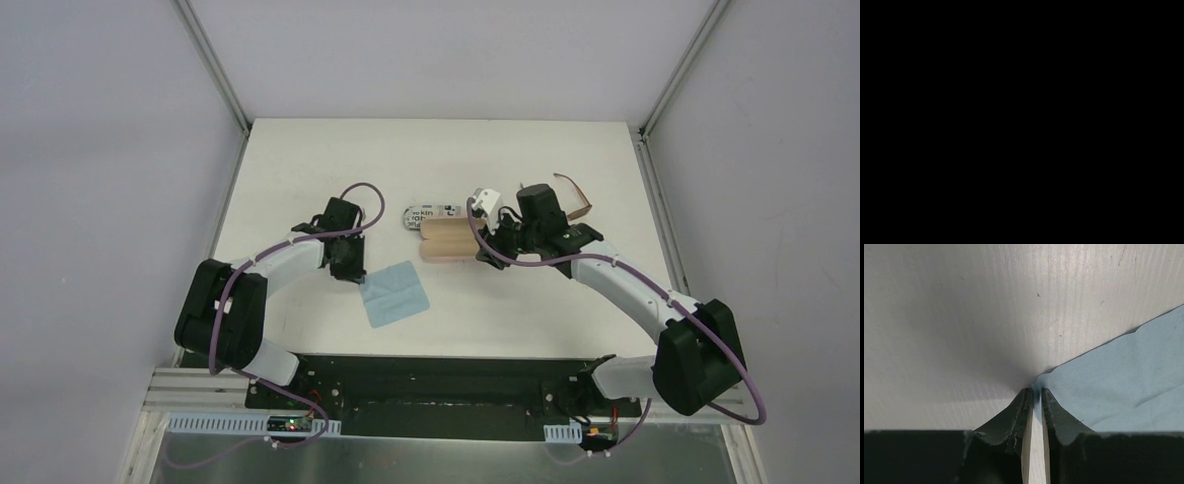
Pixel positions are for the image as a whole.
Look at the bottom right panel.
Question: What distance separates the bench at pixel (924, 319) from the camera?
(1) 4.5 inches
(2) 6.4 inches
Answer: 1

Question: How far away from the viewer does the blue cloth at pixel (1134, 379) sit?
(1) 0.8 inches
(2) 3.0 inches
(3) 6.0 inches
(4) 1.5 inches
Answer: 3

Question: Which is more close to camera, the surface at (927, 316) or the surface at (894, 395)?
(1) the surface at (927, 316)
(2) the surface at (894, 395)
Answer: 1

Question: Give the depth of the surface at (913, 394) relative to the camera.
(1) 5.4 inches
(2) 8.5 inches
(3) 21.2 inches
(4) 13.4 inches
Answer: 1

